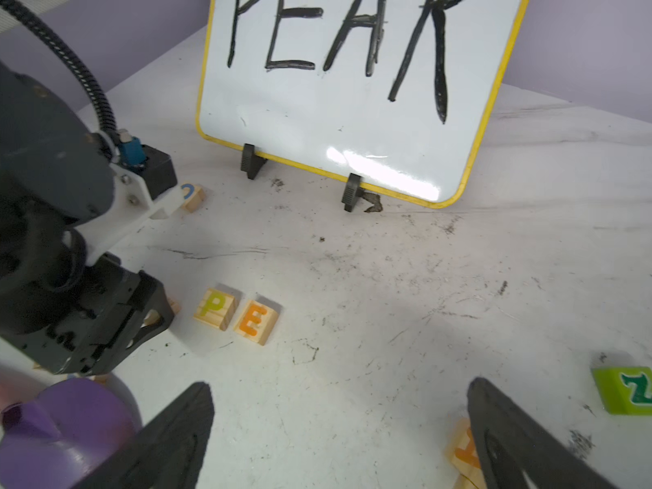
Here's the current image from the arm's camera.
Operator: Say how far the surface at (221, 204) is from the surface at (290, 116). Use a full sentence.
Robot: The segment joining the surface at (221, 204) and the surface at (290, 116) has a length of 13.0 centimeters.
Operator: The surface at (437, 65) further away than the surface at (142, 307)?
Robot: Yes
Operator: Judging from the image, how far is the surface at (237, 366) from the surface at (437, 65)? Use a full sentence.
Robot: The straight-line distance between the surface at (237, 366) and the surface at (437, 65) is 31.8 centimeters.
